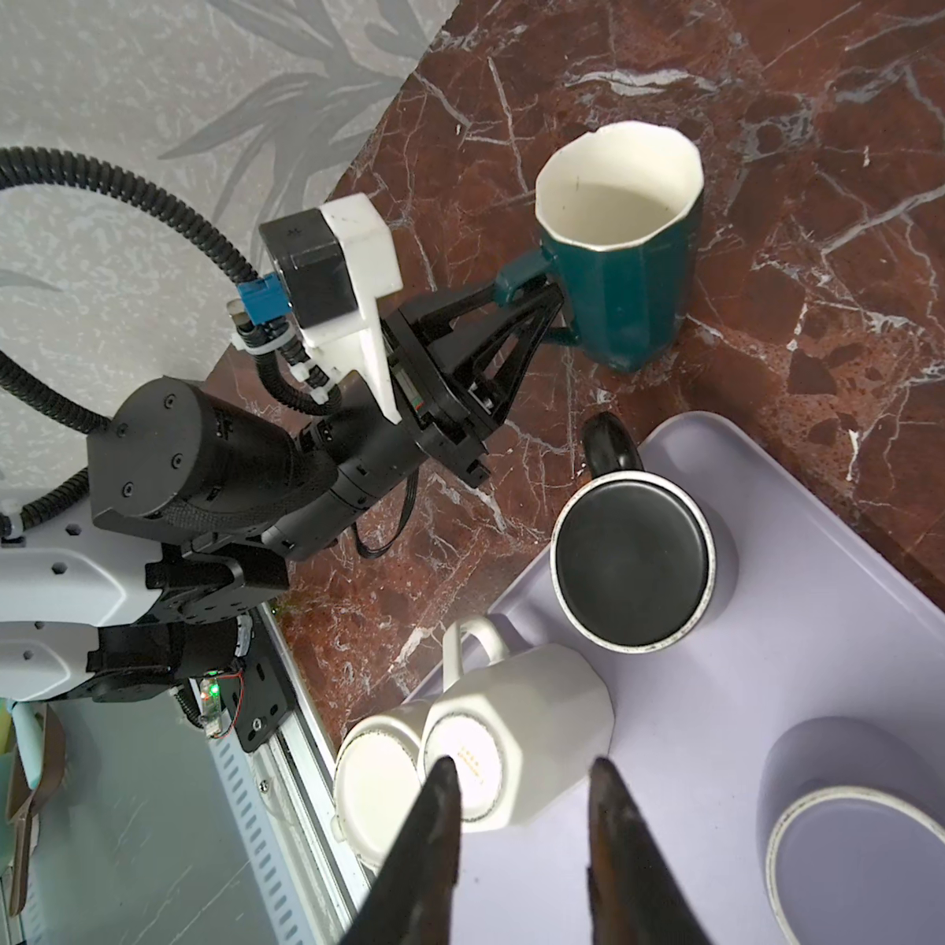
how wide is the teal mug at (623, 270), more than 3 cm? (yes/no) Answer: yes
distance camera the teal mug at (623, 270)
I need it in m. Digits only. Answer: 0.260
